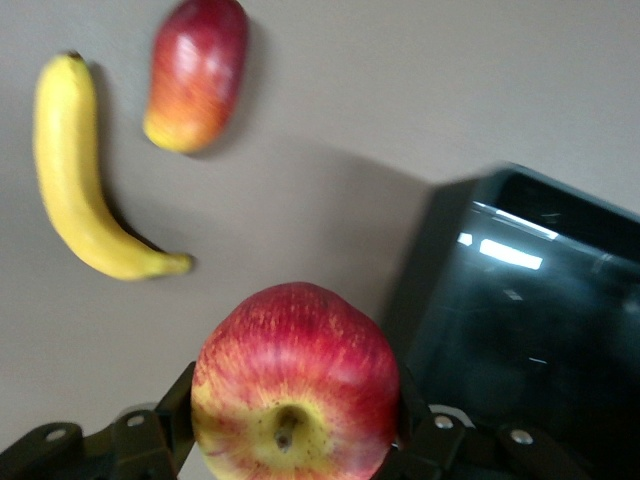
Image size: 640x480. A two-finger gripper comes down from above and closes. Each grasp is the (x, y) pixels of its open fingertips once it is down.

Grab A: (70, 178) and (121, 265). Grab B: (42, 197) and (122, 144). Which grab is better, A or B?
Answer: B

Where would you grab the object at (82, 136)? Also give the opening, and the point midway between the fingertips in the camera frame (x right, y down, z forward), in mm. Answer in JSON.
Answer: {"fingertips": [[40, 203], [124, 171]], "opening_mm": 80, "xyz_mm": [-205, -48, 328]}

